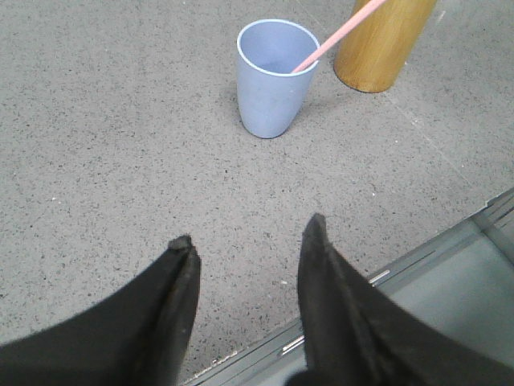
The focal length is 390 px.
> I'm curious how wide the blue cup is. Answer in inches.
2.8 inches
> How long is the blue cup, in inches?
4.6 inches
> Find the depth of the blue cup. Answer in inches.
16.0 inches
> Quick check: how far is the yellow-brown bamboo cylinder seen at column 373, row 52 from the blue cup seen at column 271, row 46, in inches?
4.9 inches
> Which has the larger distance to the camera, the yellow-brown bamboo cylinder or the pale pink chopstick?
the yellow-brown bamboo cylinder
